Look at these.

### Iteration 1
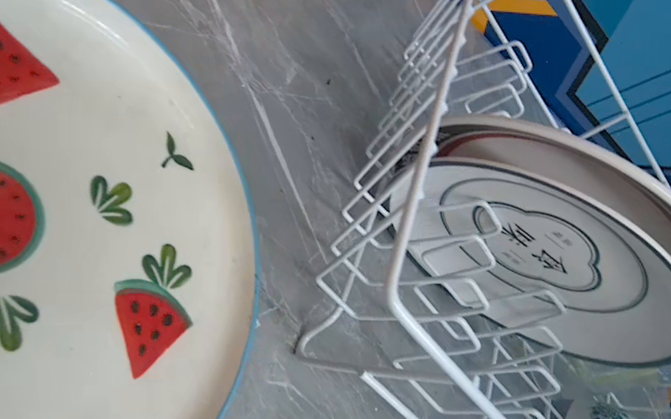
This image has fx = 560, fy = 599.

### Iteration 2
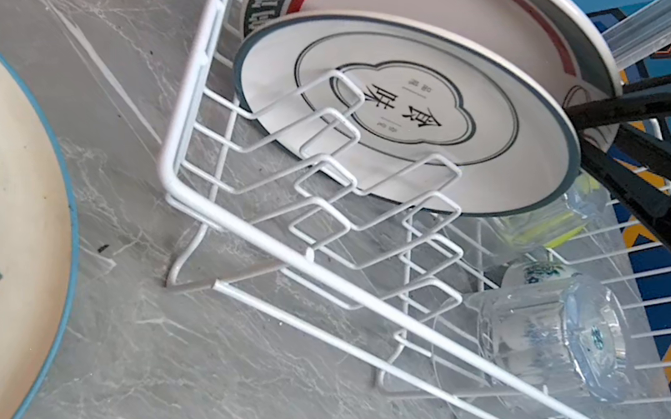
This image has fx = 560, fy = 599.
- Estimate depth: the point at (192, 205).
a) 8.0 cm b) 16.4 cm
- b
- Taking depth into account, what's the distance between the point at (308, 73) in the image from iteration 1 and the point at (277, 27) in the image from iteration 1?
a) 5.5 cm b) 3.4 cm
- b
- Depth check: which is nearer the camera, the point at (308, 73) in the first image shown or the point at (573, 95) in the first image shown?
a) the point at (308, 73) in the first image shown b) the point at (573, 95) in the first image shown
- a
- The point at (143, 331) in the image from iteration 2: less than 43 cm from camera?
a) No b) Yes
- b
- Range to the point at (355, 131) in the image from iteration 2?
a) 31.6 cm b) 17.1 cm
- a
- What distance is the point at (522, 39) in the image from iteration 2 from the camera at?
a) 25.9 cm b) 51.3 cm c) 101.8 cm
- a
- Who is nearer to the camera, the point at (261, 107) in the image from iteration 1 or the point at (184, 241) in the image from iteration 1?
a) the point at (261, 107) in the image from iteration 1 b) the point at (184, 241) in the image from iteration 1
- b
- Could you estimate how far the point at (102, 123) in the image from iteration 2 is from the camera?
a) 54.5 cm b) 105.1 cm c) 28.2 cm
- c
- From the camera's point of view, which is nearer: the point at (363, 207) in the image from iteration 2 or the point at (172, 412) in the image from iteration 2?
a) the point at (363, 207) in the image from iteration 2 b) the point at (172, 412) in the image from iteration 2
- b
